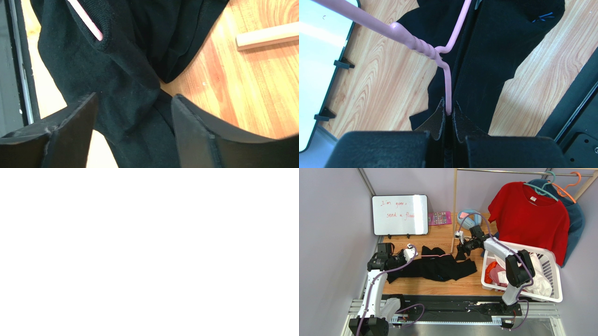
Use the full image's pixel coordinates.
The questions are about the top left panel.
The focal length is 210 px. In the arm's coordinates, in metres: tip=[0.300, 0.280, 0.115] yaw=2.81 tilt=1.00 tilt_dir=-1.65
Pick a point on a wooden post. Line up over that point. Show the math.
Wooden post: at (287, 32)
Going straight down, the gripper lands at: (162, 95)
Gap right in the picture ~ 0.116 m
Gap up in the picture ~ 0.055 m
Picture right, in the arm's axes = (cos(yaw), sin(yaw)) = (cos(2.81), sin(2.81)) = (-0.946, 0.326)
Picture up, in the arm's axes = (-sin(yaw), cos(yaw)) = (-0.326, -0.946)
Move = gap right * picture right + gap up * picture up = 0.116 * (-0.946, 0.326) + 0.055 * (-0.326, -0.946) = (-0.128, -0.014) m
Goal = tip + move = (0.300, 0.280) + (-0.128, -0.014) = (0.172, 0.266) m
Distance to move = sqrt((-0.128)**2 + (-0.014)**2) = 0.129 m
Already lined up (within 0.02 m)? 0.129 >= 0.02, so no
